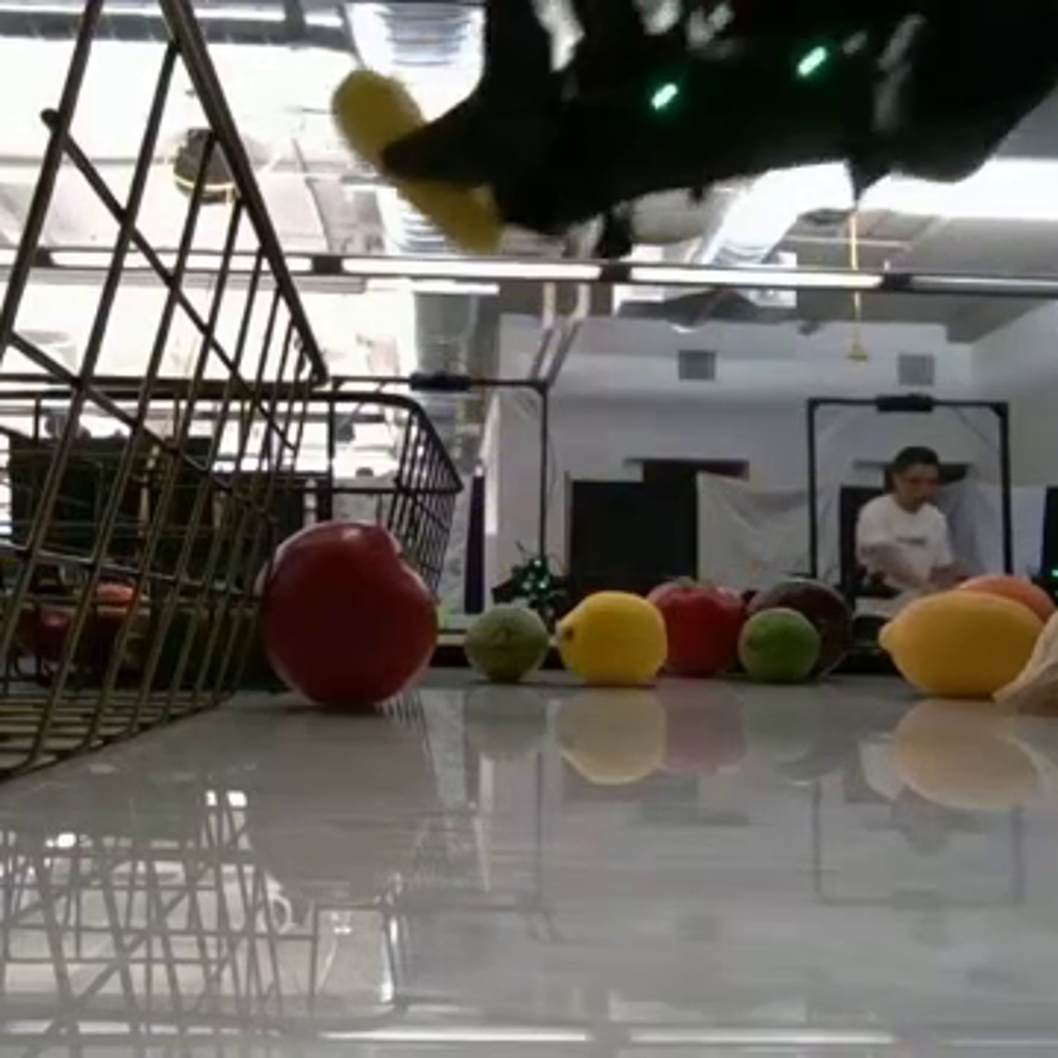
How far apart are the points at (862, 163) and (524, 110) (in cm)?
13.7
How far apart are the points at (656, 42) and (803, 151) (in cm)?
7.8
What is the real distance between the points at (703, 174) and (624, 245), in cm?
8.8
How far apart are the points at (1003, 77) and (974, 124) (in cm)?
1.8
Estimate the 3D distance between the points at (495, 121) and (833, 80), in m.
0.137
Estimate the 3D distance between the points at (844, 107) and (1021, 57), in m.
0.064
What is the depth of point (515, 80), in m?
0.358
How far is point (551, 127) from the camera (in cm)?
37.4
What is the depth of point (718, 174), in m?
0.419
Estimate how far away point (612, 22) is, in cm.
41.3
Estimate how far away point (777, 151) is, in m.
0.402
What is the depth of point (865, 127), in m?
0.380
